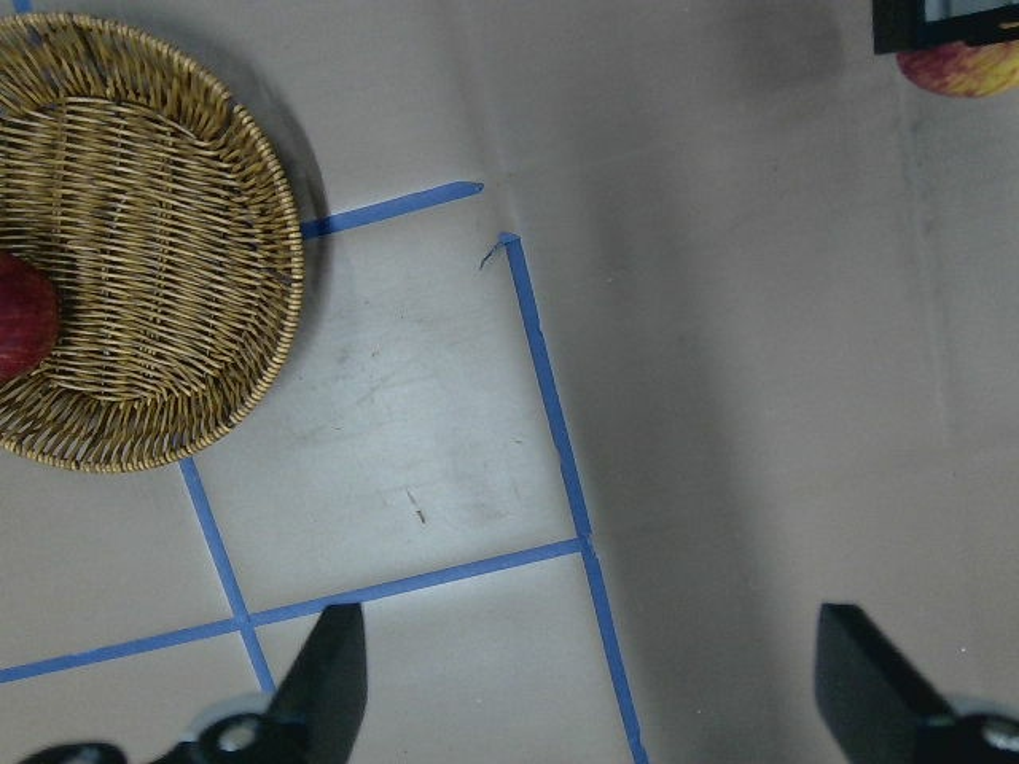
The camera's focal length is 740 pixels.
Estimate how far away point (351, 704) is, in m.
0.128
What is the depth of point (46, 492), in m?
0.471
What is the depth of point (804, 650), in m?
0.493
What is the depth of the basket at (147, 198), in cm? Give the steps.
Real size ≈ 23.2 cm
Edges: (152, 37), (152, 467)
Apparent size = 467 - 37 = 430 px
Depth = focal length * real size / apparent size = 740 * 23.2 / 430 = 39.9 cm
